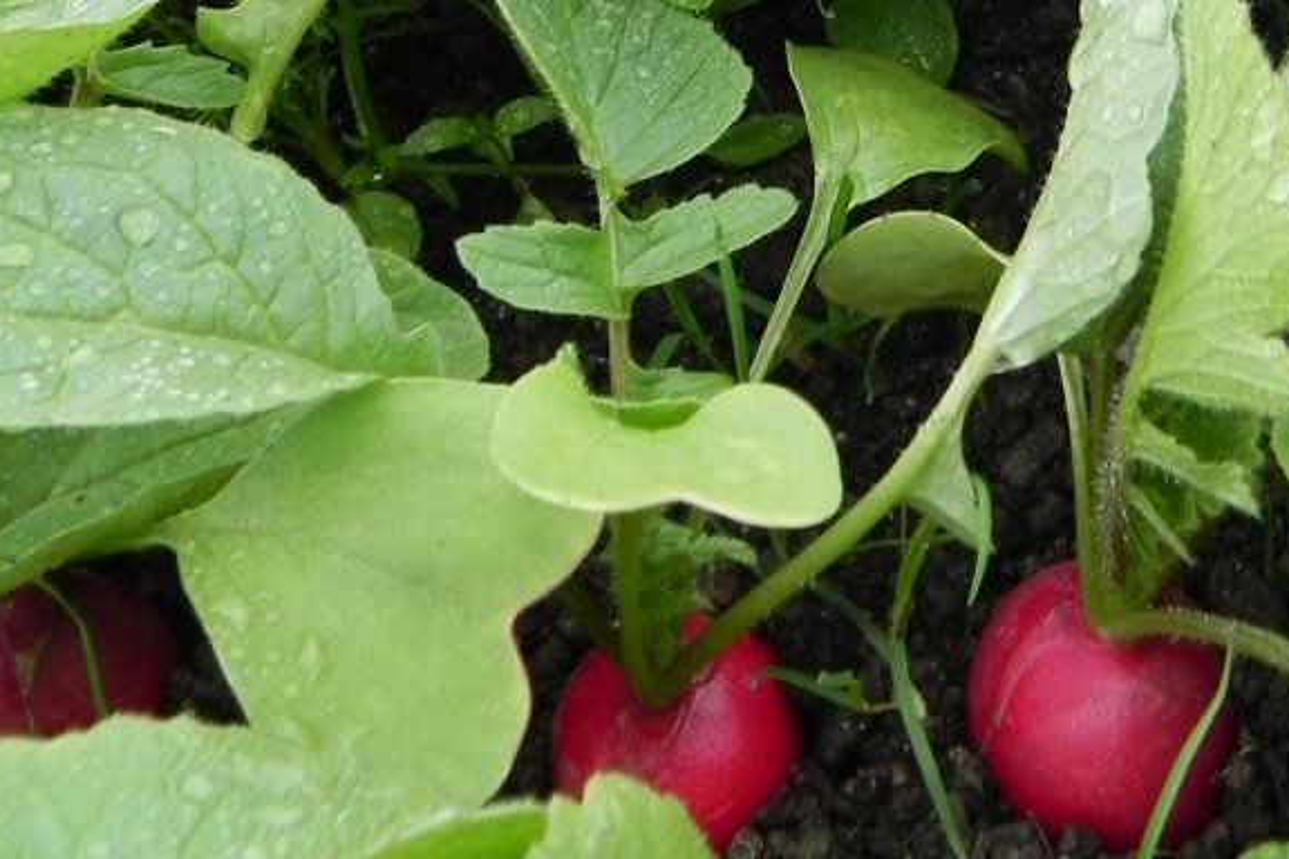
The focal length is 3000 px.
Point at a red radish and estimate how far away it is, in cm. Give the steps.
Position in the image: (1093, 716)
Edges: (988, 627), (1209, 817)
Apparent size = √((1209 − 988)² + (817 − 627)²) = 291 px
Real size ≈ 2.9 cm
Distance = focal length × real size / apparent size = 3000 × 2.9 / 291 = 29.9 cm
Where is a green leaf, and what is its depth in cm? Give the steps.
Position in the image: (381, 587)
Edges: (341, 399), (426, 793)
Apparent size = √((426 − 341)² + (793 − 399)²) = 403 px
Real size ≈ 3.6 cm
Distance = focal length × real size / apparent size = 3000 × 3.6 / 403 = 26.8 cm
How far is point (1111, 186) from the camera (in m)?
0.26
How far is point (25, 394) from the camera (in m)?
0.26
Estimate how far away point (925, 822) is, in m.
0.30
